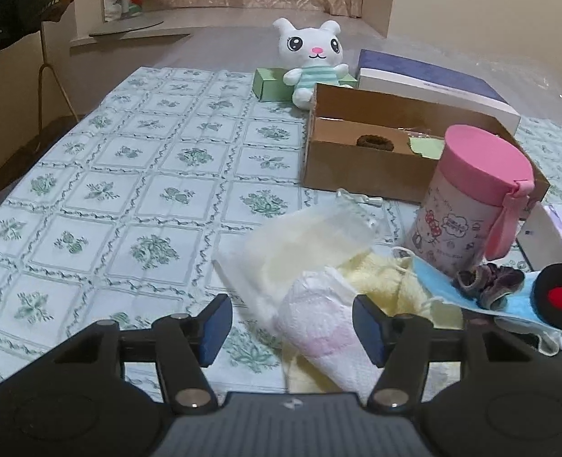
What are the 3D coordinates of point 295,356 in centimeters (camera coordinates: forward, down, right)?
(22.9, 9.2, 1.0)

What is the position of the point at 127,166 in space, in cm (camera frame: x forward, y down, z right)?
(41.2, -8.1, -20.5)

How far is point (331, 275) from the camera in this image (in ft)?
0.755

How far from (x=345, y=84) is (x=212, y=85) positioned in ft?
0.879

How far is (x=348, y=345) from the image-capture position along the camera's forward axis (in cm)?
20.4

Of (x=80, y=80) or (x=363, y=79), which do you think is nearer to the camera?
(x=363, y=79)

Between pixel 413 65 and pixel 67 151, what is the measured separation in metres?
0.759

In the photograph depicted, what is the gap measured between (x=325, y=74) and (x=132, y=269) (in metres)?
0.448

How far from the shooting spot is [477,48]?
3.963ft

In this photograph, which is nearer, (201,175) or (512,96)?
(201,175)

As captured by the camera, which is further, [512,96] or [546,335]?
[512,96]

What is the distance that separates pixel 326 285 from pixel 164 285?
14.8cm

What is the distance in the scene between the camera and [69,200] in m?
0.352

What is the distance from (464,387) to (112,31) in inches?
66.57

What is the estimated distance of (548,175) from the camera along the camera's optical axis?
0.486 metres

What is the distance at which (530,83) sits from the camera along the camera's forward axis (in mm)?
1052

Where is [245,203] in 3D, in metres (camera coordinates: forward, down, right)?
(0.378, -0.028, -0.039)

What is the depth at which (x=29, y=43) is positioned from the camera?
3.108 feet

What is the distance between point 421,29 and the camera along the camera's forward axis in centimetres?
119.5

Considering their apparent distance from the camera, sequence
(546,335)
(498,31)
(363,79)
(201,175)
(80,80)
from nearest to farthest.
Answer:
(546,335) < (201,175) < (363,79) < (498,31) < (80,80)

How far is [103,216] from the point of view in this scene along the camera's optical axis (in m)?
0.341

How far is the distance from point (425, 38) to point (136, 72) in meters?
1.216

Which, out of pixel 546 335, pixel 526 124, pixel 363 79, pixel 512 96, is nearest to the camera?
pixel 546 335
